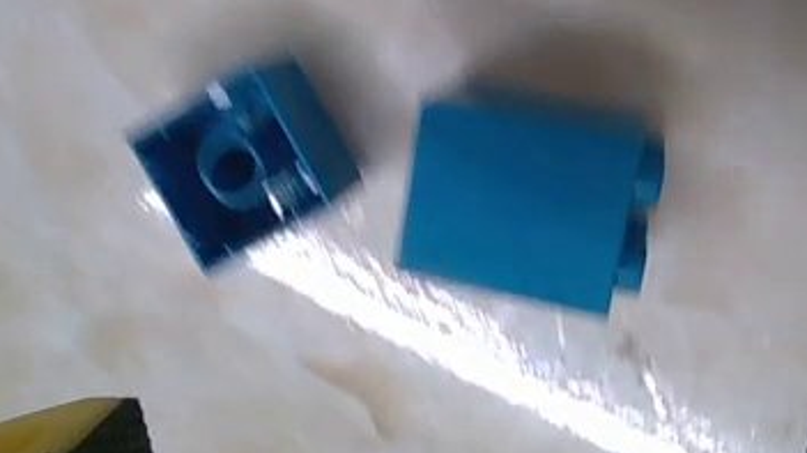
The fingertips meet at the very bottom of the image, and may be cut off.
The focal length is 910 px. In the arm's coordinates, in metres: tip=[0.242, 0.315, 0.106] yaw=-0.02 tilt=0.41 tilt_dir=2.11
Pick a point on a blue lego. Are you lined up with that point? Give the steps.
Blue lego: pixel (249, 159)
Going straight down, the gripper lands at: (562, 269)
Offset right in the image: about -0.063 m
Offset up in the image: about 0.016 m
Image right, in the arm's axes = (cos(yaw), sin(yaw)) = (cos(-0.02), sin(-0.02)) = (1.000, -0.020)
Image up, in the arm's axes = (-sin(yaw), cos(yaw)) = (0.020, 1.000)
Move = offset right * image right + offset up * image up = -0.063 * (1.000, -0.020) + 0.016 * (0.020, 1.000) = (-0.063, 0.017) m
Target = tip + move = (0.242, 0.315) + (-0.063, 0.017) = (0.179, 0.332) m
Length of the move = sqrt((-0.063)^2 + 0.017^2) = 0.065 m
Lined up (within 0.02 m)? 0.065 >= 0.02, so no
